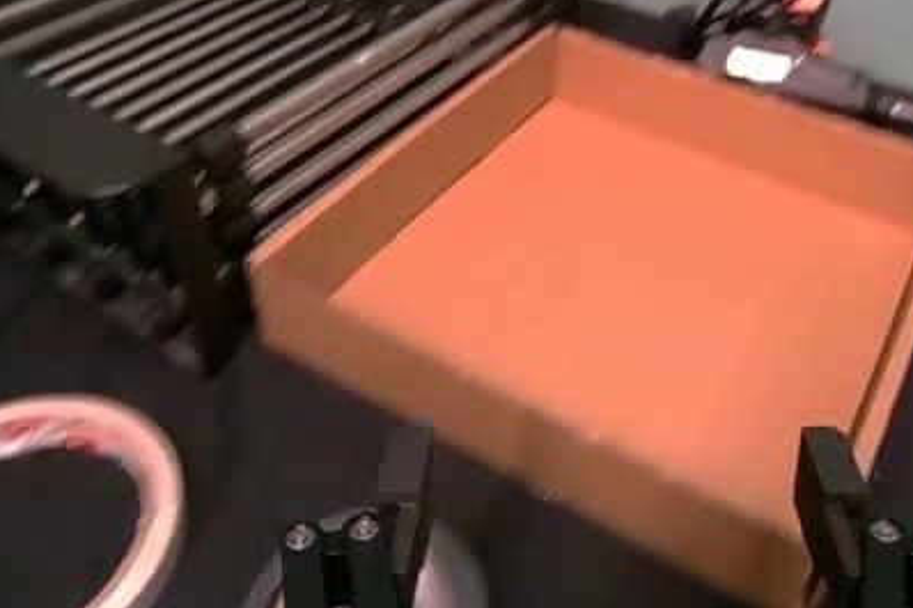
[request] Set the gripper width for the brown box @ (x=627, y=285): how wide is it?
[reply] Approximately 7.9 in.
[request] Which one's nearer, the silver tape @ (x=453, y=602) or the brown box @ (x=627, y=285)?
[reply] The silver tape is closest.
